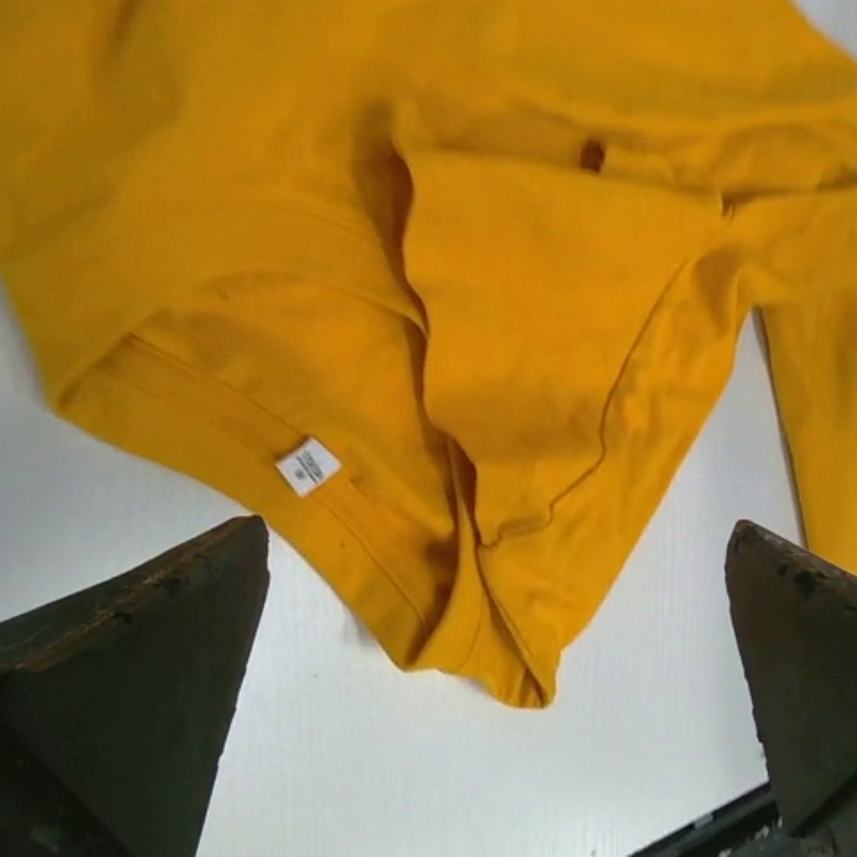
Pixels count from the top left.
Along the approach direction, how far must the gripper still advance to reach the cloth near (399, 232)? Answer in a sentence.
The gripper's remaining advance to be level with the cloth near (399, 232) is 13.3 cm.

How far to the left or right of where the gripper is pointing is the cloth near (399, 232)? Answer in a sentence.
I need to move sideways to line up with the cloth near (399, 232), and the move is 3.2 cm left.

